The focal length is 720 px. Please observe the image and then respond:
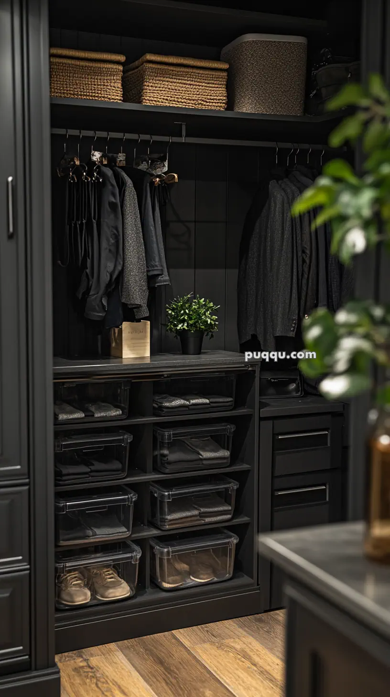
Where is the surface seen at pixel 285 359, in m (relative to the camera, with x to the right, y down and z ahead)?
(0.44, 0.05, 3.50)

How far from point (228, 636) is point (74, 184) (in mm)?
1990

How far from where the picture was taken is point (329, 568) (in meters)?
1.08

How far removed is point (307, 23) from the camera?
3086 mm

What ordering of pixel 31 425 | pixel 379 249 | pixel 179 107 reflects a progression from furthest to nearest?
pixel 179 107
pixel 31 425
pixel 379 249

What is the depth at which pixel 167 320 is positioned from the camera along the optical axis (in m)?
3.40

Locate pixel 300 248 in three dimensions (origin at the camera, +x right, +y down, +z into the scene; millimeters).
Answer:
(486, -460, 3314)

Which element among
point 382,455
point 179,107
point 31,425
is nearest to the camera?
point 382,455

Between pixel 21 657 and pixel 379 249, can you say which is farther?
pixel 21 657

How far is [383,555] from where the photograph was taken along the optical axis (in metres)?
1.10

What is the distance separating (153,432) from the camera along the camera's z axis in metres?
3.11

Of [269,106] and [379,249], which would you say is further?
[269,106]

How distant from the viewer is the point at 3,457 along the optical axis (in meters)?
2.44

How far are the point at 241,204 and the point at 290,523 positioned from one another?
1.55 meters

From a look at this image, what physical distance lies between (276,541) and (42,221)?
1.60 meters

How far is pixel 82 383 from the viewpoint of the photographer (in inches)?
114

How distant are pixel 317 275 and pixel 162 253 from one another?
2.48ft

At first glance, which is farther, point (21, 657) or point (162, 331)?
point (162, 331)

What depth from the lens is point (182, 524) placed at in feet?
10.1

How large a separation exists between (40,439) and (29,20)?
1.39m

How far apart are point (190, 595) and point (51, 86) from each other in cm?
218

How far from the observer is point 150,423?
9.86 ft

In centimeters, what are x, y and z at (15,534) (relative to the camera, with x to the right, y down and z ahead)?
(-62, 64, 247)
